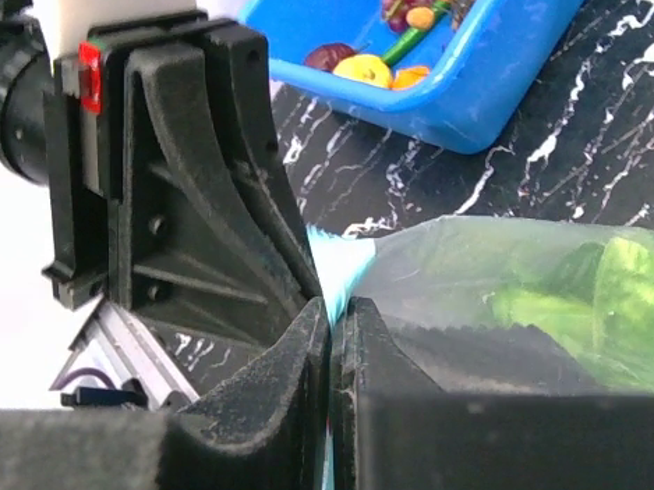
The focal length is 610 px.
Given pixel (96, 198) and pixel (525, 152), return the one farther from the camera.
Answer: pixel (525, 152)
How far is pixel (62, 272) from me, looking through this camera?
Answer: about 21.4 cm
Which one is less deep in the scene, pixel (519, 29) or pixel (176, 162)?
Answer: pixel (176, 162)
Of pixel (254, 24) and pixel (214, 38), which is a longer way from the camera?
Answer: pixel (254, 24)
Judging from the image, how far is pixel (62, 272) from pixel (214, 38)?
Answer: about 9.5 cm
